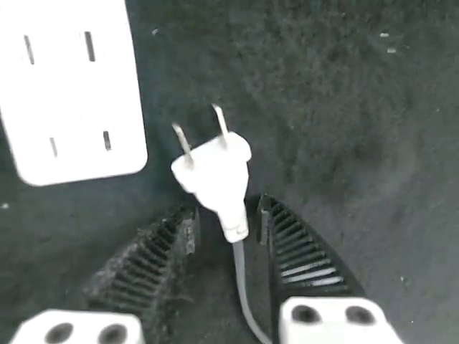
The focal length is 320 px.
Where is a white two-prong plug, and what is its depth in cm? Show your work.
Pixel: (211, 171)
Edge pixels: (193, 193), (250, 149)
Size in pixels = sqrt((250 - 193)^2 + (193 - 149)^2) = 72 px
True size: about 2.5 cm
Distance from the camera = focal length * true size / size in pixels = 320 * 2.5 / 72 = 11.1 cm
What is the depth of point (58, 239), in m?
0.107
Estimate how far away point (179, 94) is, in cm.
10.0
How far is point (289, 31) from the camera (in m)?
0.103
